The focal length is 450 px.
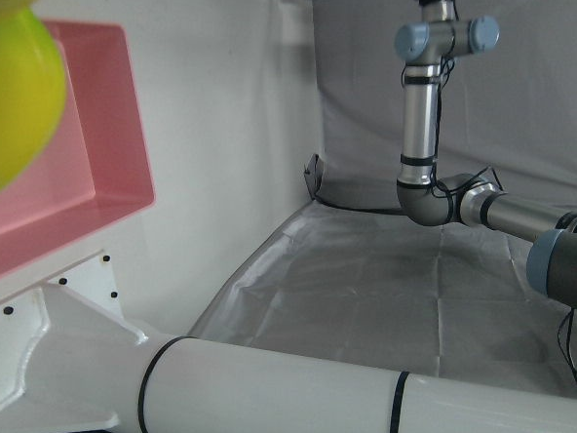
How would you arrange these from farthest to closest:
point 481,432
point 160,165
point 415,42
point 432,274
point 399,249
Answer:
point 399,249 → point 432,274 → point 415,42 → point 160,165 → point 481,432

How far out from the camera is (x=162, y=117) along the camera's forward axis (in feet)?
2.645

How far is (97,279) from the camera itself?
2.183 ft

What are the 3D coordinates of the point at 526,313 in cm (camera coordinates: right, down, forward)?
(50.4, 20.5, 95.4)

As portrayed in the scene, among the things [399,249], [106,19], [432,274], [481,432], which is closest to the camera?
[481,432]

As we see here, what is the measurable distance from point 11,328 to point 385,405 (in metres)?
0.441

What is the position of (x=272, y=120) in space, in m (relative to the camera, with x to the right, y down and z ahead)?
(-0.045, -0.268, 1.253)

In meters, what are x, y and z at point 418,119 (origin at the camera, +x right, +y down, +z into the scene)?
(0.296, -0.221, 1.026)

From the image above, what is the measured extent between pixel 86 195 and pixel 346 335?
57.4 centimetres

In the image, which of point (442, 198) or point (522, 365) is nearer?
point (522, 365)

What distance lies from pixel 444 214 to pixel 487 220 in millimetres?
98

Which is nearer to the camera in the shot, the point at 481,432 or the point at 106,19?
the point at 481,432

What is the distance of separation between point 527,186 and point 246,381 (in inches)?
50.93

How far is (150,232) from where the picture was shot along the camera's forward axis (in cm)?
78.6

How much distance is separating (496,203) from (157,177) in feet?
2.496

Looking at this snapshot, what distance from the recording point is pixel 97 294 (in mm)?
666

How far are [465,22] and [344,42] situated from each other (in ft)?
1.907

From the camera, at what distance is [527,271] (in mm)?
801

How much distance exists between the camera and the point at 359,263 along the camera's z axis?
1210mm

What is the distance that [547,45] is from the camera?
130.3cm

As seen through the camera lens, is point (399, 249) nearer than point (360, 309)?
No

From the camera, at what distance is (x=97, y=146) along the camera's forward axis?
2.077 feet

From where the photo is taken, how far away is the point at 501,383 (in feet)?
2.552
